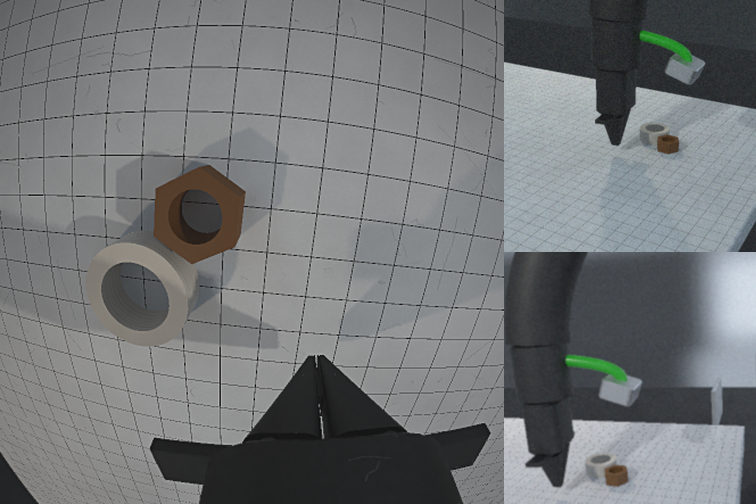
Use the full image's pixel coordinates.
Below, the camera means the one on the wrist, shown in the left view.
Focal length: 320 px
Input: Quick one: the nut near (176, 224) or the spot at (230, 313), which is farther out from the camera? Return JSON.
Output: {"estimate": "spot at (230, 313)"}
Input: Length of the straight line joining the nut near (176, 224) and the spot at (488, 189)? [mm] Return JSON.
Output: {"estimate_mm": 138}
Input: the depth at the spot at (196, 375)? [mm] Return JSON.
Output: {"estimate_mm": 162}
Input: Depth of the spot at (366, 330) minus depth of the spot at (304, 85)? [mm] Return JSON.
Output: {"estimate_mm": 30}
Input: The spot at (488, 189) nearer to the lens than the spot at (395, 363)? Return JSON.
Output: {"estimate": true}
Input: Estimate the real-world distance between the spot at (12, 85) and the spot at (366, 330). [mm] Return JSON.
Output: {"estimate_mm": 221}
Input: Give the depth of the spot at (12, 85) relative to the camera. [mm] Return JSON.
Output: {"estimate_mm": 121}
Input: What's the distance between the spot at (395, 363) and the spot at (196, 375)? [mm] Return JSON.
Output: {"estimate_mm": 105}
